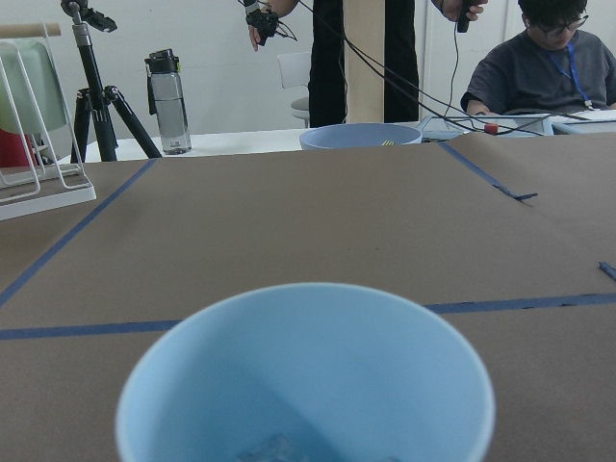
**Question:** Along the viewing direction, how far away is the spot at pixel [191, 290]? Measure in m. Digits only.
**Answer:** 0.301

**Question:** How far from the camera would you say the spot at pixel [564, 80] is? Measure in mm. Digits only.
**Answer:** 1495

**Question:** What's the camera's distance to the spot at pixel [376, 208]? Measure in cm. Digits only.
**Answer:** 41.6

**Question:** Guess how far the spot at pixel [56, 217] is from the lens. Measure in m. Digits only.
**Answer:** 0.440

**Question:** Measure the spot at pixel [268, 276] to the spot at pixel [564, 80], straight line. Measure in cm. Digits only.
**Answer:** 157.5

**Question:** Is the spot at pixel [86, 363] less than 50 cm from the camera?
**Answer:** Yes.

